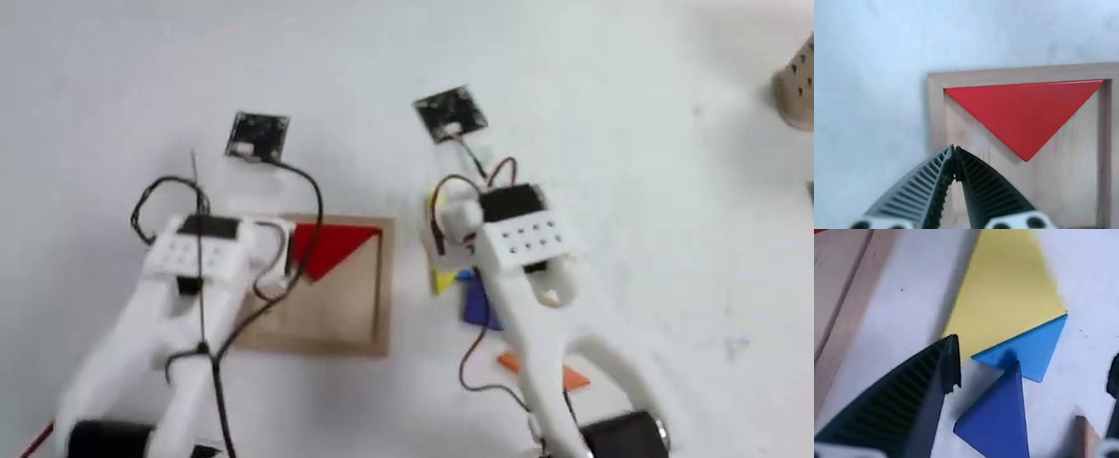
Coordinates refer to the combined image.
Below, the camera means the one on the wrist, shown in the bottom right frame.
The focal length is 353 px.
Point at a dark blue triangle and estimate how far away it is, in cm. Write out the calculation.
Position in the image: (999, 429)
Opposite edges: (953, 428), (1026, 421)
Size in the image = sqrt((1026 - 953)^2 + (428 - 421)^2) = 73 px
Real size: about 3.4 cm
Distance from the camera = focal length * real size / size in the image = 353 * 3.4 / 73 = 16.4 cm
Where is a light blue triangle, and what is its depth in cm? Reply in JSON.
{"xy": [1029, 345], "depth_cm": 16.2}
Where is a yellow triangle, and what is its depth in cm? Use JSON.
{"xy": [1008, 283], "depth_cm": 15.9}
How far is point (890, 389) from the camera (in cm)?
9.9
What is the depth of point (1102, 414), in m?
0.176
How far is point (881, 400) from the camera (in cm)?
9.5
